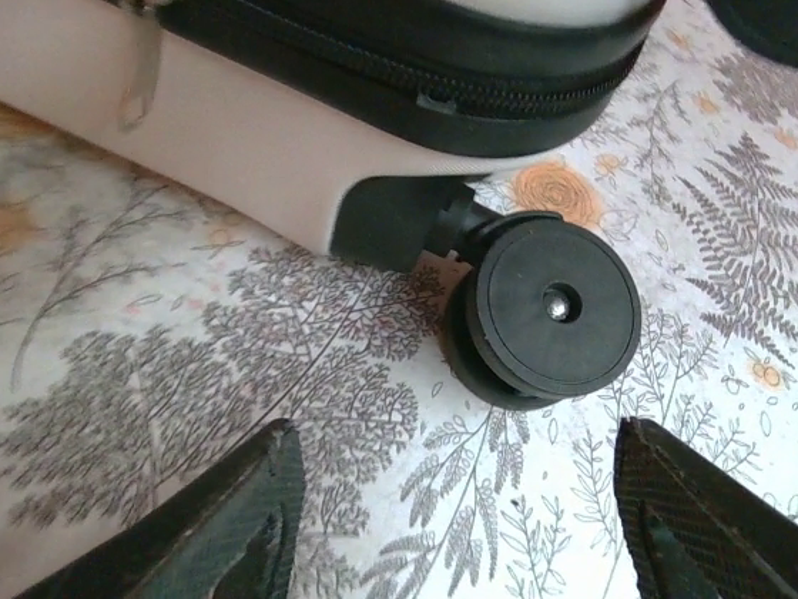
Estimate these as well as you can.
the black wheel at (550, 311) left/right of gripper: right
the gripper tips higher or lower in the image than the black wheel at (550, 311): lower
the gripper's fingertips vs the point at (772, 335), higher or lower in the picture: lower
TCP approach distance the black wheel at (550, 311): 78mm
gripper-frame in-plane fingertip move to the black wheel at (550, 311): right by 29mm, down by 22mm
